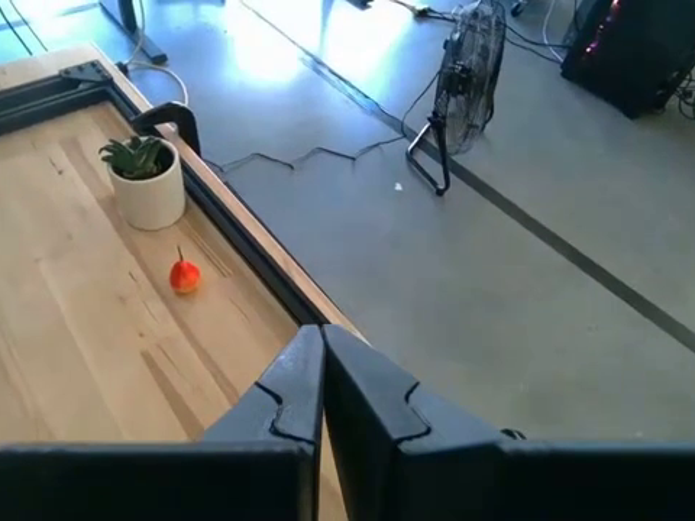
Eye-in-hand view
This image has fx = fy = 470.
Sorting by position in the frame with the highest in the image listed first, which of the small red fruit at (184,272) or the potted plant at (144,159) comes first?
the potted plant
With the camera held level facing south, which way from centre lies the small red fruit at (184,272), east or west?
east
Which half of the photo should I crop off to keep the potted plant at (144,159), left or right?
right
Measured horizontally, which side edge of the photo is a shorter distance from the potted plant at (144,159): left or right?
left
